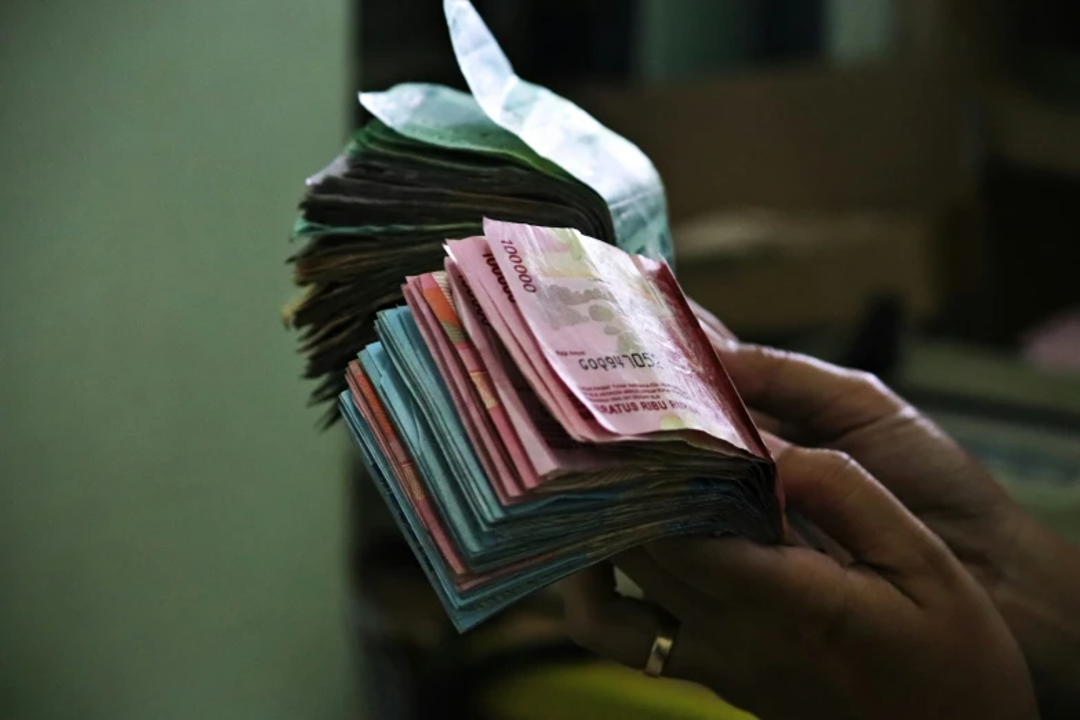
1. From this vantage point, how far off is the bundle of money seen at x=551, y=414?
13.8 inches
2. What is the distance between the camera and the surface at x=395, y=228?
16.7 inches
3. I want to know how far the surface at x=797, y=482 is from the camera.
16.7 inches
4. I want to know how far the surface at x=871, y=504 is from the camera.
16.9 inches
